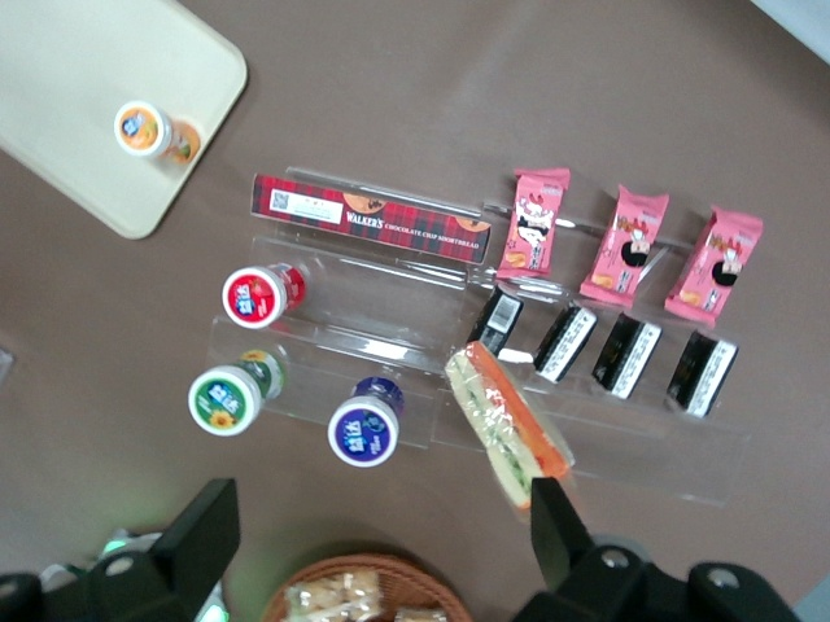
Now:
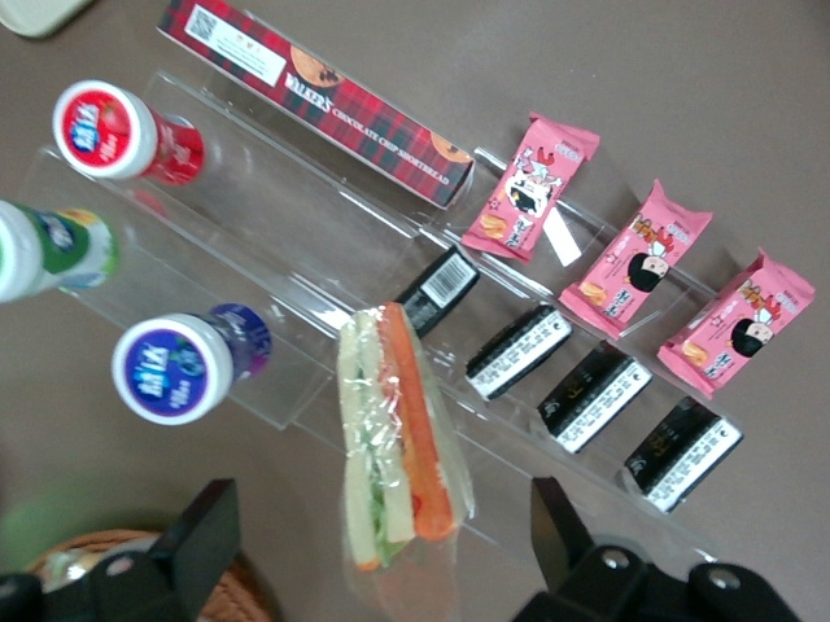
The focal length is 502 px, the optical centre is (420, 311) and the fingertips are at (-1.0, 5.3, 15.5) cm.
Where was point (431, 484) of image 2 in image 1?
[544, 447]
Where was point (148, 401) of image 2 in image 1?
[357, 455]
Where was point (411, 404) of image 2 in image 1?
[513, 403]
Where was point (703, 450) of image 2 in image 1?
[714, 367]
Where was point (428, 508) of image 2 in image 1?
[548, 462]
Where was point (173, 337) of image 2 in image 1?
[360, 412]
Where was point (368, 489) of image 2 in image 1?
[508, 462]
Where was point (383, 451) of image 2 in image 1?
[507, 437]
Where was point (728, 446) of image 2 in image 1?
[730, 358]
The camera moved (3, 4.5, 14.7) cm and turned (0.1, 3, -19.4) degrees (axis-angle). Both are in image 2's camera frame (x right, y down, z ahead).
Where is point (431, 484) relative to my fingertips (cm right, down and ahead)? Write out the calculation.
Match in image 1: (544, 447)
Lens distortion: small
Corrected for the turn = (544, 447) rotated by (-0.1, -3, 19.4) degrees = (465, 476)
Parallax in x = 465 - 431 = 34 px
Pixels from centre = 465 - 420 = 45 px
Depth = (focal length * move right - pixels from centre * move ahead) / parallax = (502 * 3 - 45 * 14.7) / 34 = (1506 - 661.5) / 34 = 844.5 / 34 = 24.8 cm
Right of the camera = (x - centre x) * depth / focal length = (431 - 420) * 24.8 / 502 = 0.5 cm
Down from the camera = (y - centre y) * depth / focal length = (484 - 311) * 24.8 / 502 = 8.5 cm
Offset = (right, down, depth) - fingertips = (0.5, 8.5, 24.8) - (-1.0, 5.3, 15.5) = (1.5, 3.2, 9.3) cm
Between the fingers? no
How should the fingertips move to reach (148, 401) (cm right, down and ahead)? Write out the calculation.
Match in image 1: (357, 455)
Lens distortion: small
Corrected for the turn = (357, 455) rotated by (-0.1, -3, 19.4) degrees = (285, 424)
Parallax in x = 285 - 148 = 137 px
Pixels from centre = 285 - 420 = -135 px
Depth = (focal length * move right - pixels from centre * move ahead) / parallax = (502 * 3 - (-135) * 14.7) / 137 = (1506 - (-1984.5)) / 137 = 3490.5 / 137 = 25.5 cm
Right of the camera: about -14.0 cm
Down from the camera: about 4.6 cm
Offset = (right, down, depth) - fingertips = (-14.0, 4.6, 25.5) - (-1.0, 5.3, 15.5) = (-13.0, -0.7, 10.0) cm
Between the fingers? no
